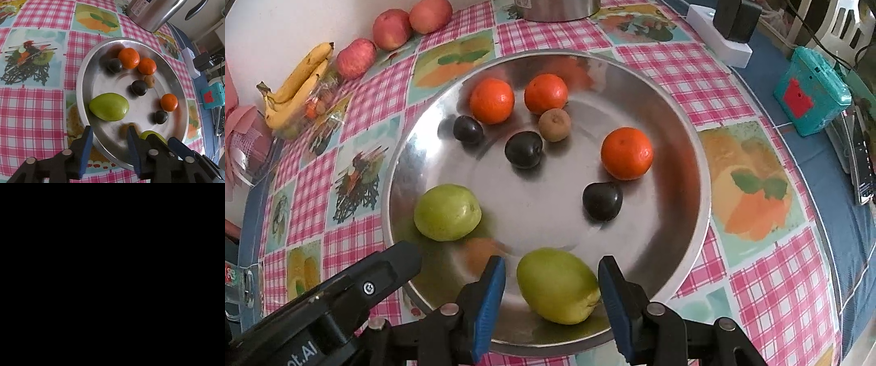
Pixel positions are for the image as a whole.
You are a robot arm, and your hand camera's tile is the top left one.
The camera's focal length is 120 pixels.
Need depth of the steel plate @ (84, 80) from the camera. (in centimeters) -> Around 15.7 centimeters.
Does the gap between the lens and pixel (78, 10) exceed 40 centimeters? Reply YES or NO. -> NO.
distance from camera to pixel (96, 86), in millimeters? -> Around 189 millimeters.
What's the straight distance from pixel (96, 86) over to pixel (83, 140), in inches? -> Around 4.4 inches.
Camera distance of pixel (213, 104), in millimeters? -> Around 312 millimeters.
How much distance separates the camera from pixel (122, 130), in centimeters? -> Around 18.5 centimeters.
